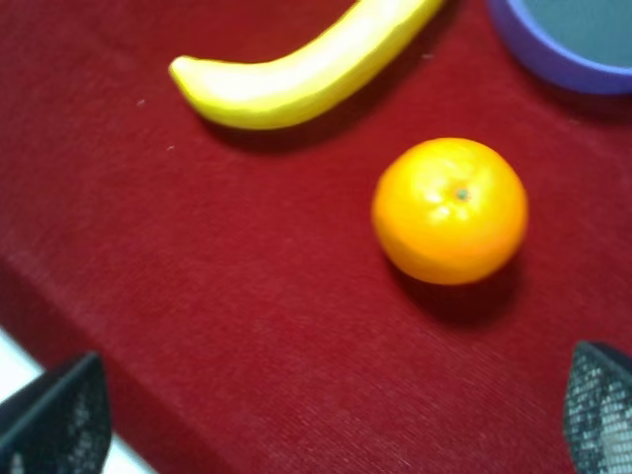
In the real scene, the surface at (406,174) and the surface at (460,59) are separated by 11.8 cm, point to point.
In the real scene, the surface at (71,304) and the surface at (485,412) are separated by 24.1 cm, point to point.
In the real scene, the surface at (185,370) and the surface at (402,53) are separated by 22.9 cm, point to point.
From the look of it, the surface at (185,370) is 33.7 cm from the camera.
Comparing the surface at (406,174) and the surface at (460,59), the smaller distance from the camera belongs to the surface at (406,174).
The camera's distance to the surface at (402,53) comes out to 36.8 cm.
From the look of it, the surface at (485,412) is 33.5 cm from the camera.
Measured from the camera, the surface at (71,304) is 34.2 cm away.
